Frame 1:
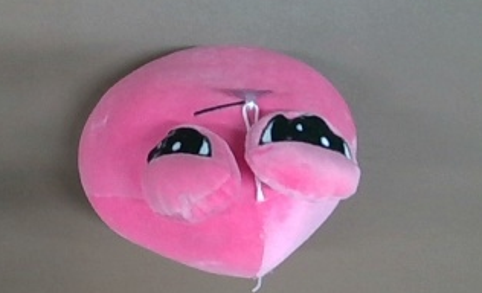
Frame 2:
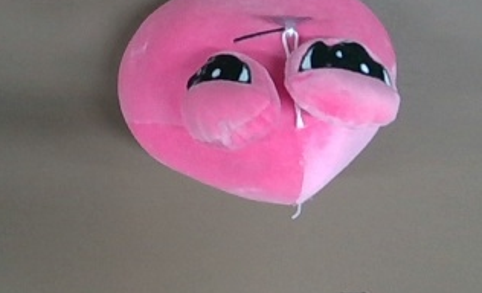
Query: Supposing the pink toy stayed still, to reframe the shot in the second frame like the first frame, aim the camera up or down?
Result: up
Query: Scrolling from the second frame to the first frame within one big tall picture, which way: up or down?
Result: up
